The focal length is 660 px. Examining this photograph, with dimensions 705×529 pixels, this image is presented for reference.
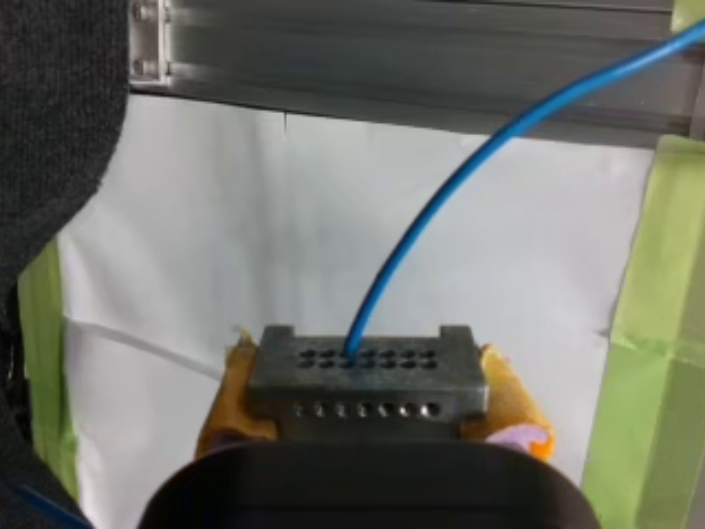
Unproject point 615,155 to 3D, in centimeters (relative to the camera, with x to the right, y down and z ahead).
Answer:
(11.7, -4.8, 29.6)

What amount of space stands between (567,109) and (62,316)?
1.269ft

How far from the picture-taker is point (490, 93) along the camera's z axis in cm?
31.8

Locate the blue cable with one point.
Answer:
(459,166)

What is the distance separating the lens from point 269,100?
373 mm

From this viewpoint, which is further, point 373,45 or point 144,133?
point 144,133

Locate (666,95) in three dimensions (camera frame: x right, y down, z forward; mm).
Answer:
(133, -71, 284)

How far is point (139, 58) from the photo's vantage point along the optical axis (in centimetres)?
39.9

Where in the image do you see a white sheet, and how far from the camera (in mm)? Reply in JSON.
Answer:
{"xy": [250, 210], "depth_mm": 397}

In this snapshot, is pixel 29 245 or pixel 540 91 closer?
pixel 540 91

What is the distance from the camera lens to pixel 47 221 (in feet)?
1.338

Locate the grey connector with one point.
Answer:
(366, 371)

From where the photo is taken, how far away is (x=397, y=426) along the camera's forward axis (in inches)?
4.84

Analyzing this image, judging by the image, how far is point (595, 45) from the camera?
29.3 cm

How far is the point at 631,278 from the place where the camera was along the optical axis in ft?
0.998

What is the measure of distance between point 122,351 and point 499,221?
0.293 metres

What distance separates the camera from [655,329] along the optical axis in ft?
0.999

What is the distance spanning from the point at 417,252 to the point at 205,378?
0.616 feet

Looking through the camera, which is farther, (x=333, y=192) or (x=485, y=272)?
(x=333, y=192)

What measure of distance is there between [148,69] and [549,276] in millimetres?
261
